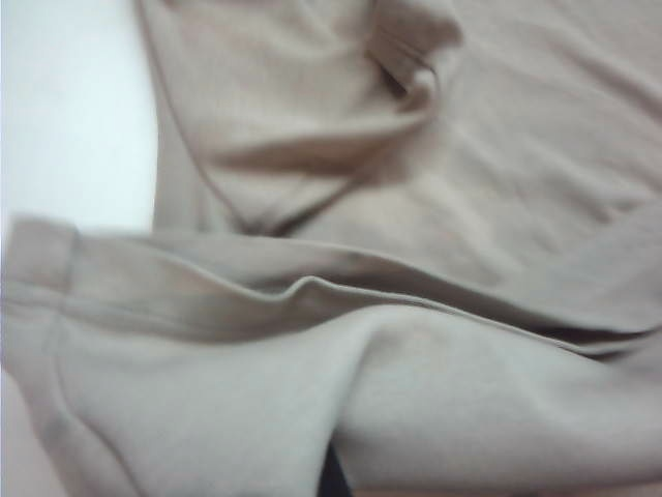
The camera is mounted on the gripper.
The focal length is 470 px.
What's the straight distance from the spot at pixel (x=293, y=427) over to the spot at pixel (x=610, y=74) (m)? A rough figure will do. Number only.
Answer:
0.25
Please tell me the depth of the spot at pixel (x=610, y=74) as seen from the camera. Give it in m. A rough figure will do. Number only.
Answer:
0.26
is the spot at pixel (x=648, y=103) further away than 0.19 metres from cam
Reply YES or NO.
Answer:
YES
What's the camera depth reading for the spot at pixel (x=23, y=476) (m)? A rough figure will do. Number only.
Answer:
0.16
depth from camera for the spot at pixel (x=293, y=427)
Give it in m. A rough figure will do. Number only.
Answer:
0.13
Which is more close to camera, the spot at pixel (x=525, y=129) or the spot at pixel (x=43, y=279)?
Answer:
spot at pixel (x=43, y=279)
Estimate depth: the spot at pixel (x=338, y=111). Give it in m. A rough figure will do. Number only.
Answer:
0.22
